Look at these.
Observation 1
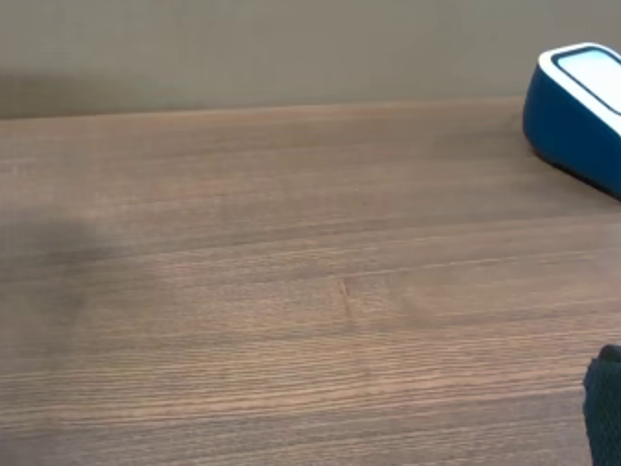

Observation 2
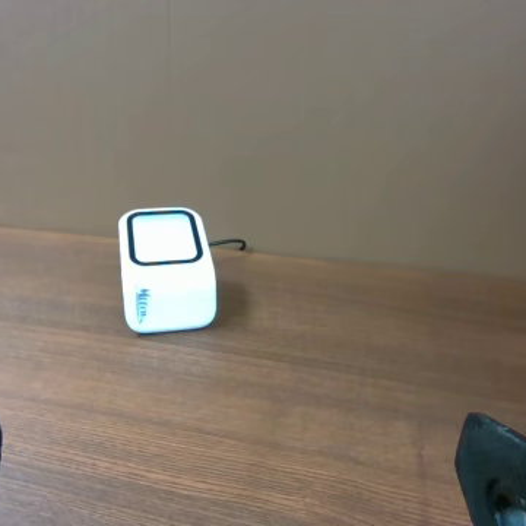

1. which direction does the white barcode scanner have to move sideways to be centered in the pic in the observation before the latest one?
left
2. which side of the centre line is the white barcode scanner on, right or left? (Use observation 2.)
left
